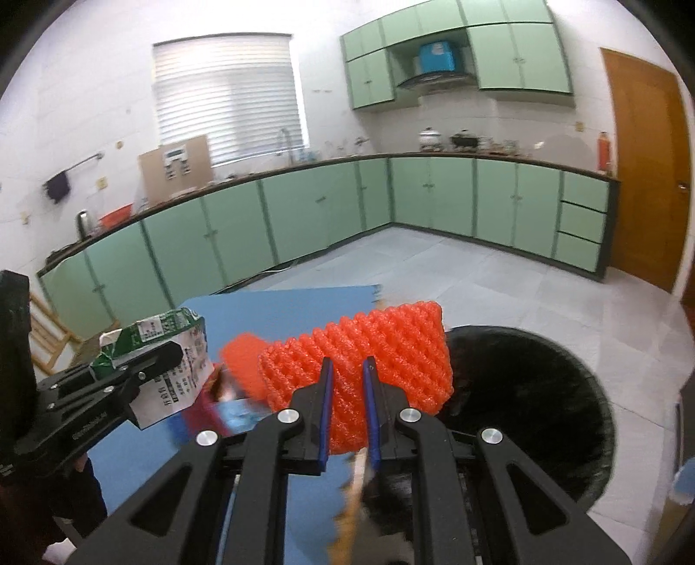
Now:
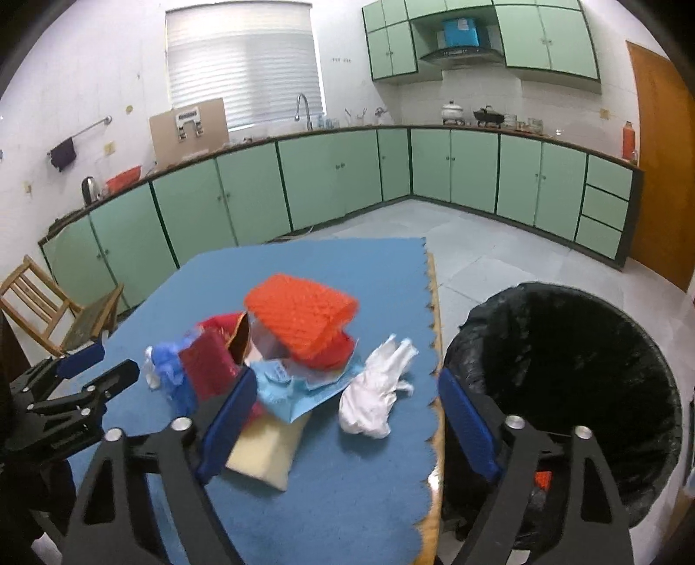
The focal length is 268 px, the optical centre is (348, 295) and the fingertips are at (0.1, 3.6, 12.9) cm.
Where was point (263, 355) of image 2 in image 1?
[232, 396]
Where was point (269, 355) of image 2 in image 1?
[237, 396]
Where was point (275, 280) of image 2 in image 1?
[243, 338]
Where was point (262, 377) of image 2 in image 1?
[229, 412]
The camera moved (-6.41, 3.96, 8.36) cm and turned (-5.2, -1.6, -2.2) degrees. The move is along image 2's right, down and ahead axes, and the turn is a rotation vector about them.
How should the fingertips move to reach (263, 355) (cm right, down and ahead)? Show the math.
Same point in image 1: (232, 396)
Lens distortion: too large to triangulate
Estimated depth ≈ 26.4 cm
Right of the camera ≈ -8.9 cm
Down from the camera ≈ 6.2 cm
Offset = (right, down, depth) - fingertips = (-8.9, 6.2, 26.4) - (0.1, 3.6, 12.9) = (-9.0, 2.6, 13.5) cm
Is that point where the fingertips would close? no
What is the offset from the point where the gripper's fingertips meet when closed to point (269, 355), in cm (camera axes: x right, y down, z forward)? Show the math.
Same point in image 1: (237, 396)
Lens distortion: too large to triangulate
Estimated depth ≈ 26.7 cm
Right of the camera ≈ -8.2 cm
Down from the camera ≈ 6.2 cm
Offset = (right, down, depth) - fingertips = (-8.2, 6.2, 26.7) - (0.1, 3.6, 12.9) = (-8.3, 2.6, 13.8) cm
Is that point where the fingertips would close? no
